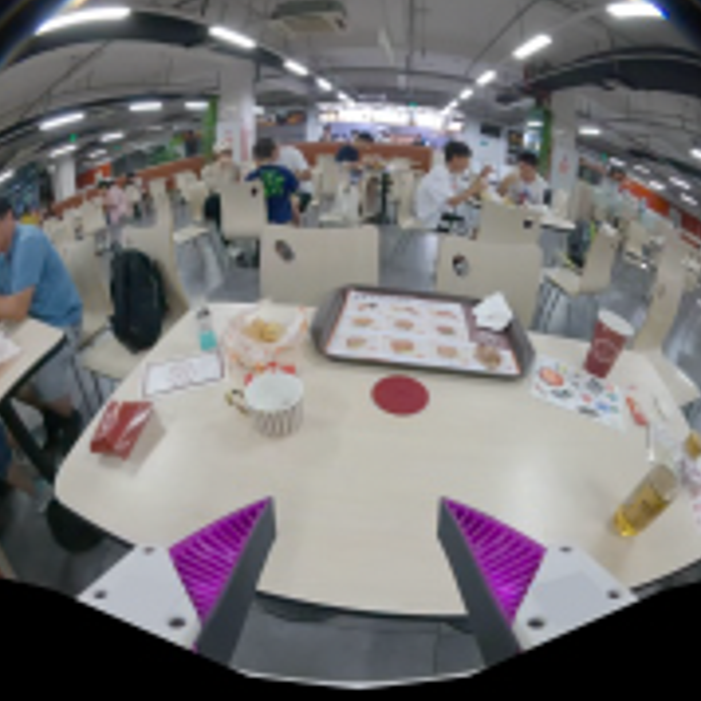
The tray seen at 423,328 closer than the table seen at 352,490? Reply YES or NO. NO.
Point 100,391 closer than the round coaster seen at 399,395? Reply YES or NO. NO.
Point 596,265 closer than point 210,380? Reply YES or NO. NO.
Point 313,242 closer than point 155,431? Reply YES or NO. NO.
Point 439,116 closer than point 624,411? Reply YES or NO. NO.
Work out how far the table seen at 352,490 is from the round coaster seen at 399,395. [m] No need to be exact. 0.19
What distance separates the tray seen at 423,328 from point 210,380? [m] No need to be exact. 0.43
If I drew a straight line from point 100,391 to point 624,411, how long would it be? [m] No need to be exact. 2.01
